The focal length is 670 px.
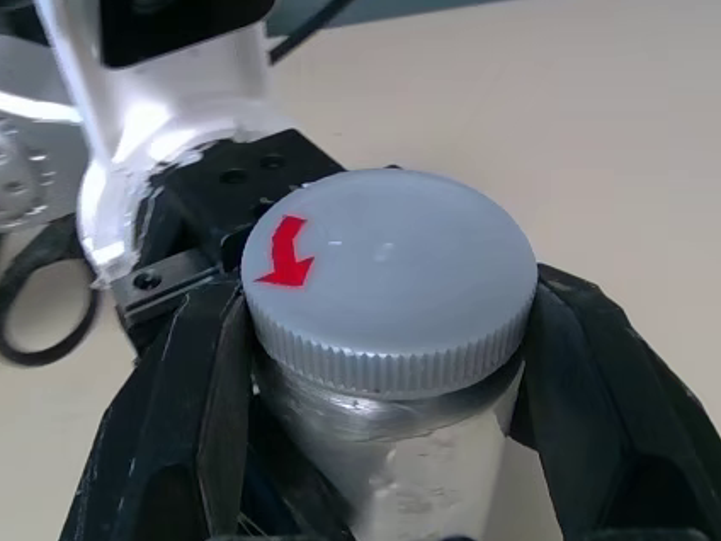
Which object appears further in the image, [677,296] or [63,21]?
[677,296]

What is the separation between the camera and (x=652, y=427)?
0.285 ft

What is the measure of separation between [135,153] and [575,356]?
4.49 inches

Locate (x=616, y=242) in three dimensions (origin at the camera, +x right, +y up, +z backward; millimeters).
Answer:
(137, 15, -366)

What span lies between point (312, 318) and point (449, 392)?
25 millimetres

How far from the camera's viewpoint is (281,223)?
129 millimetres

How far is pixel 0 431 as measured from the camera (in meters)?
0.315

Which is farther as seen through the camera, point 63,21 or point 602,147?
point 602,147

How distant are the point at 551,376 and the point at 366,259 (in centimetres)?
3.6

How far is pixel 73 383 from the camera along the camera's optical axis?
336 millimetres

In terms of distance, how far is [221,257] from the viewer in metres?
0.139

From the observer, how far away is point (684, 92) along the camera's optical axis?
0.474 meters

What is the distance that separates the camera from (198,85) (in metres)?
0.166

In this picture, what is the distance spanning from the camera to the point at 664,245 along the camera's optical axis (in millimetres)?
362

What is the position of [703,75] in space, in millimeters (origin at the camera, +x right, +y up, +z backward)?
(246, 141, -488)

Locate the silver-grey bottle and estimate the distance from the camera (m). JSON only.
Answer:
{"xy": [383, 439], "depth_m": 0.119}

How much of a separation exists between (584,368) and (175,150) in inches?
4.32

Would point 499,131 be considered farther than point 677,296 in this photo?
Yes
